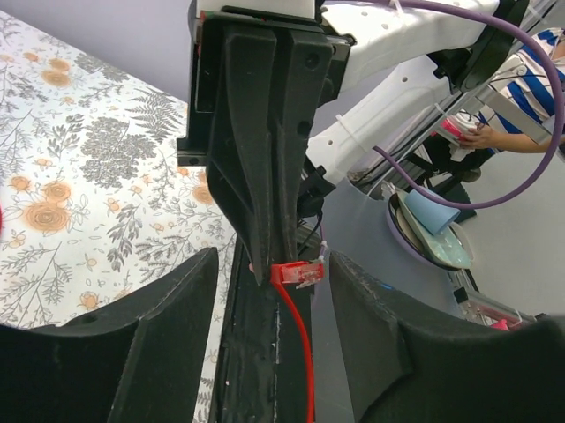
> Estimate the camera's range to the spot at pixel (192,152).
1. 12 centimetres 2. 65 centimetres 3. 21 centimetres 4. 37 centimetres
3
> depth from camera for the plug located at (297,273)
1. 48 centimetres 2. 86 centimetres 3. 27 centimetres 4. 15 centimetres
4
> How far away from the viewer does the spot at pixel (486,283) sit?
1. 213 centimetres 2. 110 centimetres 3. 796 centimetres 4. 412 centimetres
1
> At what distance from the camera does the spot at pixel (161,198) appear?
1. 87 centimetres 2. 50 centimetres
2
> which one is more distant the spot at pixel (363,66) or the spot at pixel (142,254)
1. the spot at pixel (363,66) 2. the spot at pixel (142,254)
2
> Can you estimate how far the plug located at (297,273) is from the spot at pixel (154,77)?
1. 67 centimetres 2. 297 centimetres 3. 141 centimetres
1
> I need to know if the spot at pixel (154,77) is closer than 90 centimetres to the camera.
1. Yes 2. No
1
